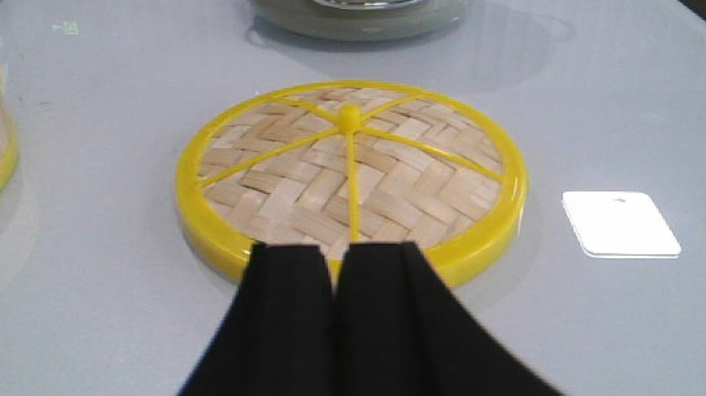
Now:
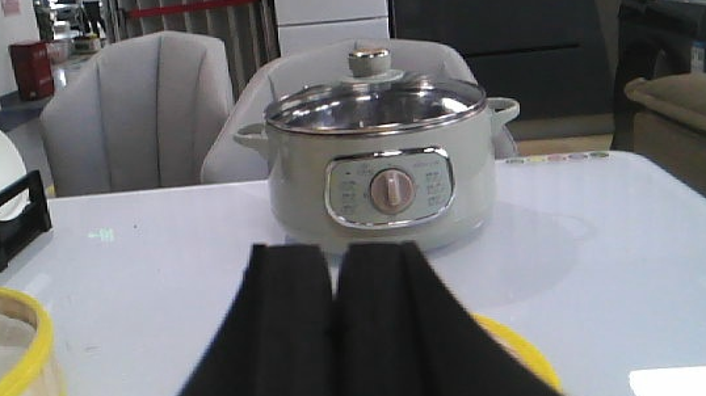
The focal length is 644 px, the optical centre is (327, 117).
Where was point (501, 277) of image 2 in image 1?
[474, 68]
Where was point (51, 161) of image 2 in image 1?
out of view
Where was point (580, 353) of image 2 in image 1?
[544, 140]
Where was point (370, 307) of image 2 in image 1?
on the gripper
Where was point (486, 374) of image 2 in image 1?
on the gripper
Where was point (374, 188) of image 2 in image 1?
out of view
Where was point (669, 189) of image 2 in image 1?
[656, 0]
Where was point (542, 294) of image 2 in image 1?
[513, 86]
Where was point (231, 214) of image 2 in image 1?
out of view
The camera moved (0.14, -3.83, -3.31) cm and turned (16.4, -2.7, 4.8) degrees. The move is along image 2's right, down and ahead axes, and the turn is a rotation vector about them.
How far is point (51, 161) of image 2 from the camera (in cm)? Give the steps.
Same point in image 1: out of view, so can't triangulate
Depth by eye ≈ 157.9 cm
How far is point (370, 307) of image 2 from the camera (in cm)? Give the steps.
Same point in image 1: it moves with the camera, so can't triangulate
Depth by eye ≈ 9.6 cm
